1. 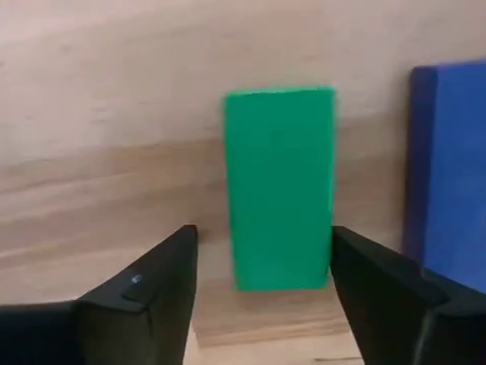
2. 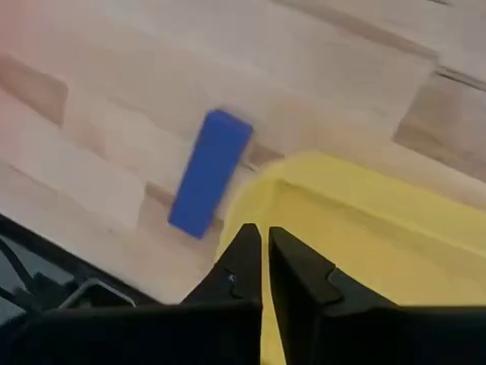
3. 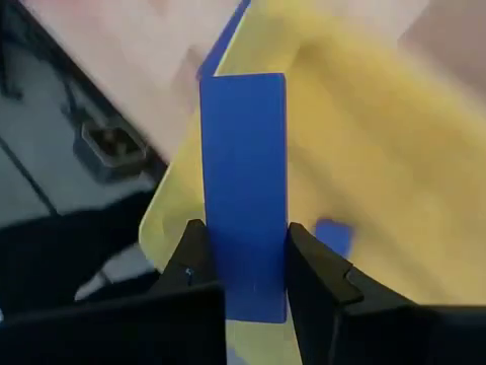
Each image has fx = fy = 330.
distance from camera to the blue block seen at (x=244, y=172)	92 mm
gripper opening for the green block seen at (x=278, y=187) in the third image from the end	29 mm
